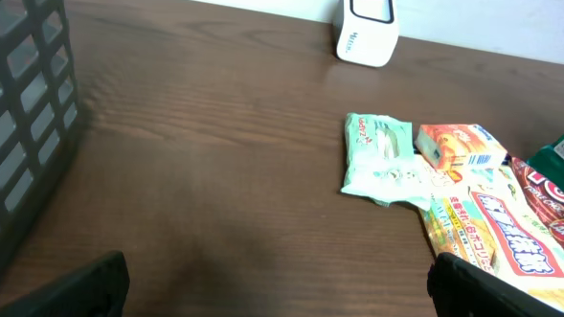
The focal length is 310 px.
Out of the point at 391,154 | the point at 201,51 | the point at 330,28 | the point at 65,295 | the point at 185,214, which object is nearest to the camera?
the point at 65,295

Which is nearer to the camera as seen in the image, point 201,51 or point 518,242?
point 518,242

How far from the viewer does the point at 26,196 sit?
0.196 metres

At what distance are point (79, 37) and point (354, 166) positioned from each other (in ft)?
1.210

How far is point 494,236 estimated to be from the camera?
25.7 cm

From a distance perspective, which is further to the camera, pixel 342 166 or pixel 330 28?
pixel 330 28

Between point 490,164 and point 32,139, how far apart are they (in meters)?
0.399

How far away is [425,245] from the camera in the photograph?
286 mm

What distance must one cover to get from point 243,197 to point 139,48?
0.854 feet

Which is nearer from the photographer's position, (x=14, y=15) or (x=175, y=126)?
(x=14, y=15)

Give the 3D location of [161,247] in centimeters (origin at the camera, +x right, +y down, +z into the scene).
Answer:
(-8.9, 6.6, 22.7)

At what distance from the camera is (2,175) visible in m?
0.169

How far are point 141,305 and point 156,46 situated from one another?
32.8cm

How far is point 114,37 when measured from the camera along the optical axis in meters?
0.397

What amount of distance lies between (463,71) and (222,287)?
1.905 ft

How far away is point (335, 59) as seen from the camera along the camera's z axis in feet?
1.620

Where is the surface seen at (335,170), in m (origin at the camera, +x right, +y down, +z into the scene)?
(0.056, 0.013, 0.325)

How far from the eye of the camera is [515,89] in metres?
0.577

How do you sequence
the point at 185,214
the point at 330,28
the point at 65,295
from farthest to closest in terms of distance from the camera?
1. the point at 330,28
2. the point at 185,214
3. the point at 65,295

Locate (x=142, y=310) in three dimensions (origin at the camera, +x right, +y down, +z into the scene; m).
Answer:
(-0.090, 0.098, 0.196)

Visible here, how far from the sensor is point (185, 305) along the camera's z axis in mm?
205

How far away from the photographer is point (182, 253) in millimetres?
228

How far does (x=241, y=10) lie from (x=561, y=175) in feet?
1.683
